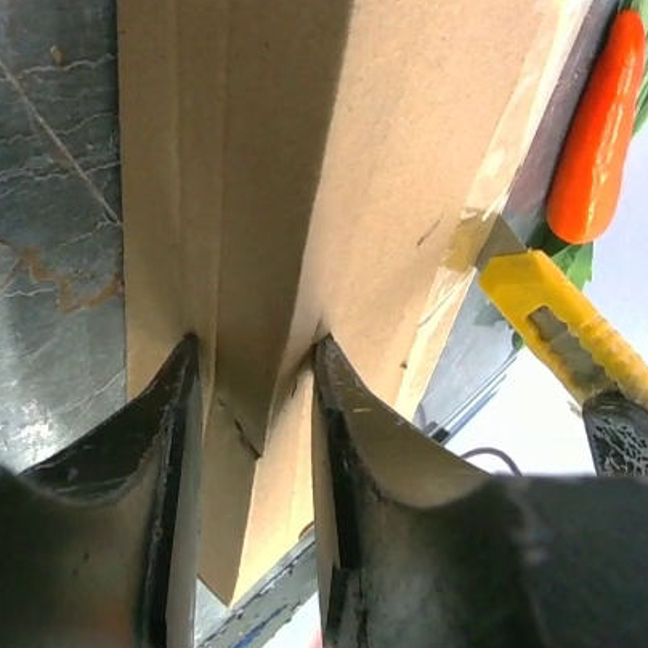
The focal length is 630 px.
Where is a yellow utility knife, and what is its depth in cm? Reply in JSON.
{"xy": [541, 303], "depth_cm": 16.7}
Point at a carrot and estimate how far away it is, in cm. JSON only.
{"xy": [587, 178], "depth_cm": 40.2}
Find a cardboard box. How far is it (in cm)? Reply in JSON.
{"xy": [334, 45], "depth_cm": 8.0}
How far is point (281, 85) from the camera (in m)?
0.087
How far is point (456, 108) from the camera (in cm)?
11.3
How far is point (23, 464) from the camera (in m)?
0.157
